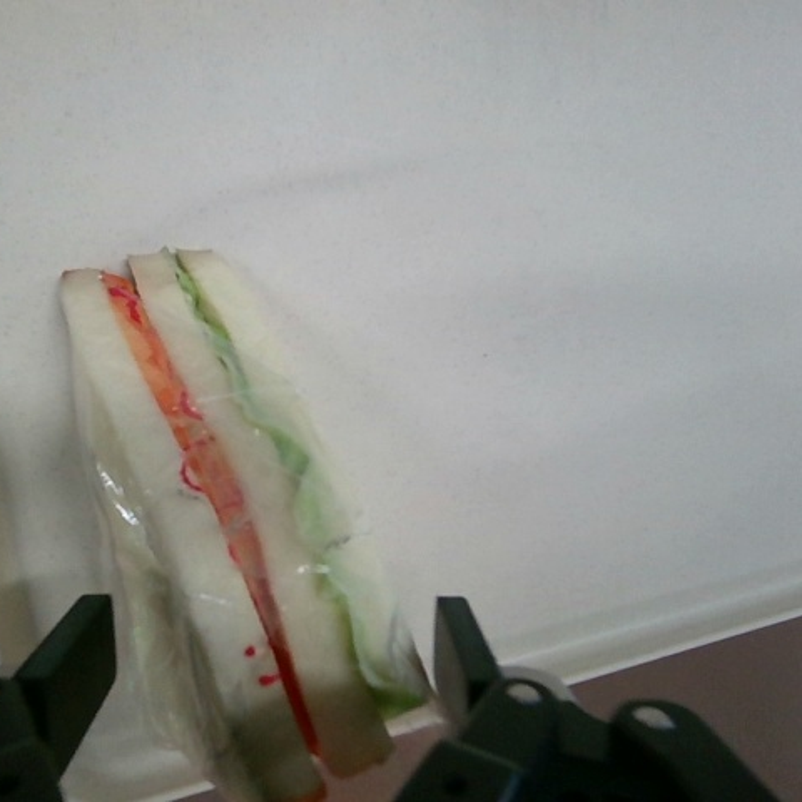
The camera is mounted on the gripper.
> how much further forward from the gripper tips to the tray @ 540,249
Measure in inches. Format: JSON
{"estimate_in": 3.4}
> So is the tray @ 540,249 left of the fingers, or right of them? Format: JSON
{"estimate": "right"}
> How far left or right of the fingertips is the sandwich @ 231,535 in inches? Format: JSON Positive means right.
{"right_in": -0.4}
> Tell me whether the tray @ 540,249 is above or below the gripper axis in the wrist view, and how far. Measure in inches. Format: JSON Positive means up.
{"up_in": 3.8}
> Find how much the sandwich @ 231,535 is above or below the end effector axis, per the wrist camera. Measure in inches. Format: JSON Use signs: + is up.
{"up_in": 1.1}
